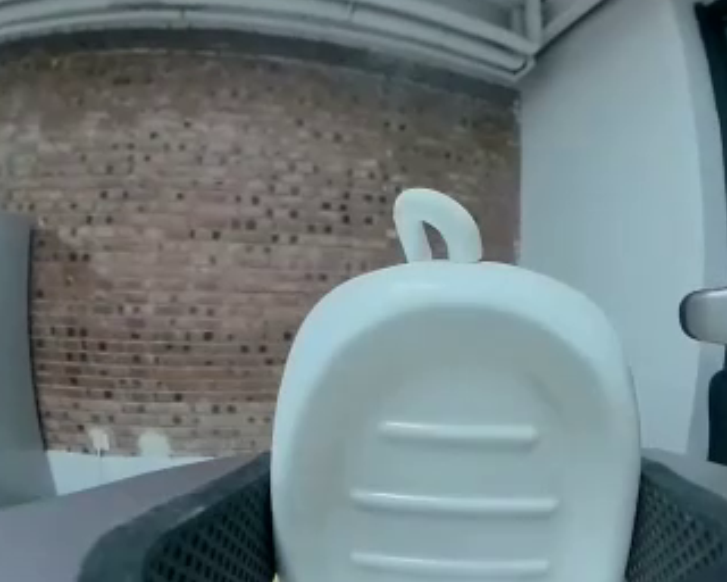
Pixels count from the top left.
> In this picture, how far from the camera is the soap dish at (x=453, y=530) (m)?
around 0.054 meters
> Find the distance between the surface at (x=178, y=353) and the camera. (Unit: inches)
around 60.0 inches
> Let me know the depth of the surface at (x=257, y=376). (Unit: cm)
around 160.1 centimeters
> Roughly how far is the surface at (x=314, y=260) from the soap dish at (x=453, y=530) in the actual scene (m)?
around 1.613 meters
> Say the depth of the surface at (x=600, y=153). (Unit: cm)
around 121.9 centimeters
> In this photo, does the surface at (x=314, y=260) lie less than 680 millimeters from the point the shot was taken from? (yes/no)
no
